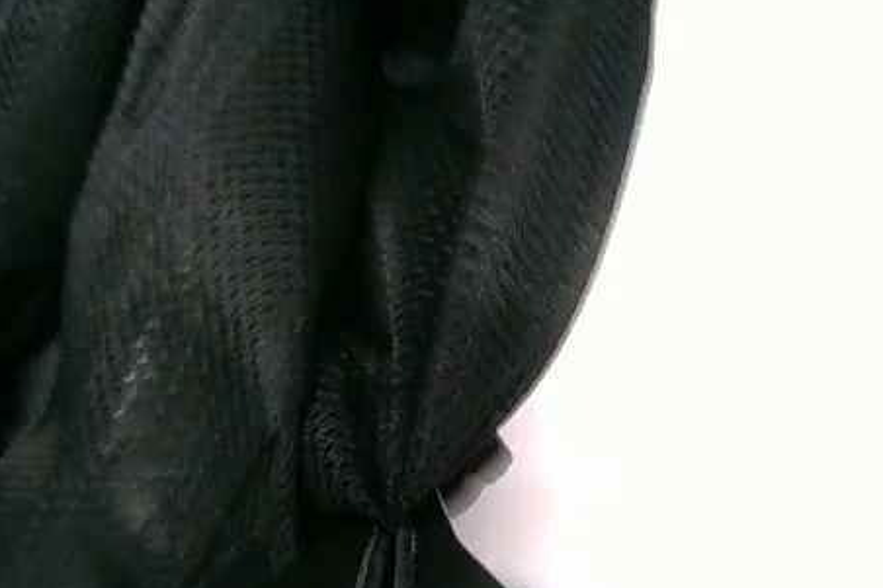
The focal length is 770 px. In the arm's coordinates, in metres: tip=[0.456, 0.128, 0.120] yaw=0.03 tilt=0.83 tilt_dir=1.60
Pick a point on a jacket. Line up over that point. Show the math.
Jacket: pixel (202, 278)
Going straight down, the gripper lands at: (415, 438)
Gap right in the picture ≈ -0.034 m
Gap up in the picture ≈ 0.039 m
Picture right, in the arm's axes = (cos(yaw), sin(yaw)) = (cos(0.03), sin(0.03)) = (1.000, 0.030)
Picture up, in the arm's axes = (-sin(yaw), cos(yaw)) = (-0.030, 1.000)
Move = gap right * picture right + gap up * picture up = -0.034 * (1.000, 0.030) + 0.039 * (-0.030, 1.000) = (-0.035, 0.038) m
Target = tip + move = (0.456, 0.128) + (-0.035, 0.038) = (0.421, 0.166) m
Distance to move = sqrt((-0.035)^2 + 0.038^2) = 0.052 m
Lined up to begin with (within 0.02 m)? 0.052 >= 0.02, so no
